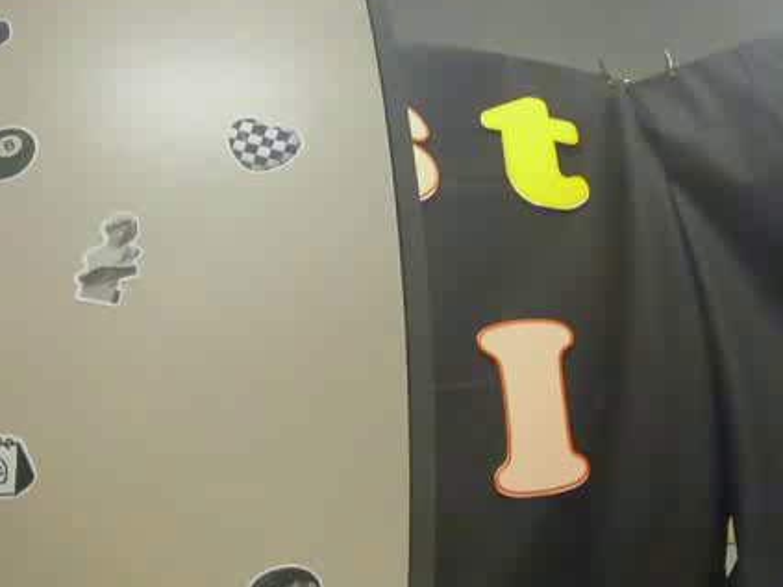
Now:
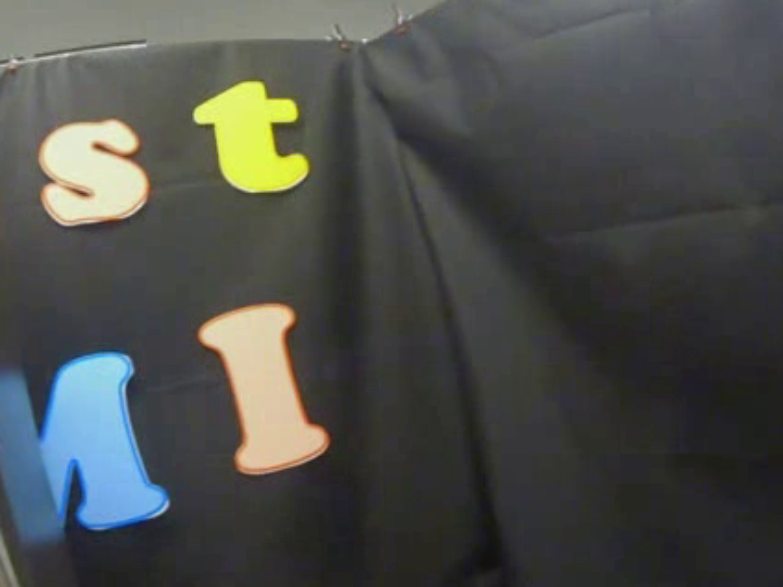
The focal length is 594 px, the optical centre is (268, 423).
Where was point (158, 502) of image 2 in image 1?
hidden
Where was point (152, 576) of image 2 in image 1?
hidden
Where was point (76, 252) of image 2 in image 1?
hidden
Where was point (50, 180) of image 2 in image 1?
hidden
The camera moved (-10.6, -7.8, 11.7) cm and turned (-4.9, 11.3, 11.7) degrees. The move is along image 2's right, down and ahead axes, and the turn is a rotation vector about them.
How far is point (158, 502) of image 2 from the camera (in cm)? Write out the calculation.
Same point in image 1: hidden, so can't triangulate
Depth ≈ 87.5 cm
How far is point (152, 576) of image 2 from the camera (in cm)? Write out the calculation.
Same point in image 1: hidden, so can't triangulate
Depth ≈ 87.8 cm
